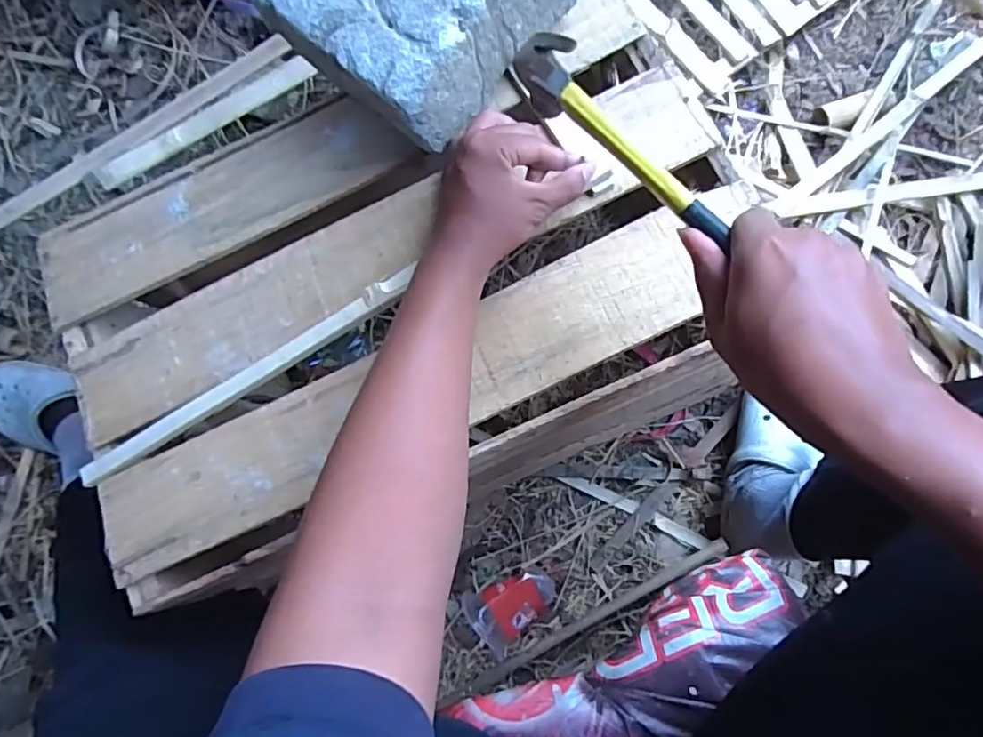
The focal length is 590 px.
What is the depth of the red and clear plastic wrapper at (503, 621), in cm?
74.1
